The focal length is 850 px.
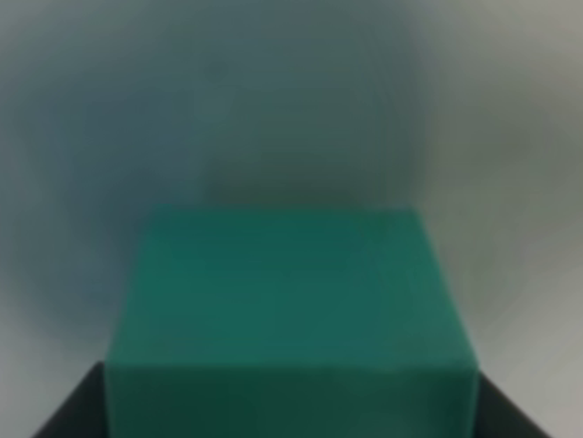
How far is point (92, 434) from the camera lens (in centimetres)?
10.0

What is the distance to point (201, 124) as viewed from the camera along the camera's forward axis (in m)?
0.140

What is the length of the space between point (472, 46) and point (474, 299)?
0.156 feet

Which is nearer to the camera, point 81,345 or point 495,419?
point 495,419

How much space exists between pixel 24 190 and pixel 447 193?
0.073 metres

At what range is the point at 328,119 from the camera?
5.50 inches

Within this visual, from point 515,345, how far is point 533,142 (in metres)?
0.041

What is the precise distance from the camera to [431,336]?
0.353 ft

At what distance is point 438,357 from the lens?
10.4 cm

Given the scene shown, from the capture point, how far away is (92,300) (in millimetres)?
156

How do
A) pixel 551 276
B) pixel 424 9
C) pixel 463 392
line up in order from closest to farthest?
pixel 463 392 → pixel 424 9 → pixel 551 276

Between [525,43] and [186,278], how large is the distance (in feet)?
0.213

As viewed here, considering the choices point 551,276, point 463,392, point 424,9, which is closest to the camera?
point 463,392

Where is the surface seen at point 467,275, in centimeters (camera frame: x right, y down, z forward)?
(3.2, 1.0, 15.5)

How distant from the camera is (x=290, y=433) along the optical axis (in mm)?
103

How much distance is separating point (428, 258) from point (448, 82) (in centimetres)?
3.0

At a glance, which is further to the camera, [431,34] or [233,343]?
[431,34]

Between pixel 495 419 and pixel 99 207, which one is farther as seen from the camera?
pixel 99 207

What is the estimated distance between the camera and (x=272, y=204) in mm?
147

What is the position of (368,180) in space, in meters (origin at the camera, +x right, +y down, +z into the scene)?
(0.013, -0.007, 0.145)

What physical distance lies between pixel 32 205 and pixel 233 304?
53 millimetres

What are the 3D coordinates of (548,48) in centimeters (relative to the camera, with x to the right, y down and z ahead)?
(4.0, -2.7, 13.5)

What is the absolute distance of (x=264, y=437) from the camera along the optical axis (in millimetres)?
103
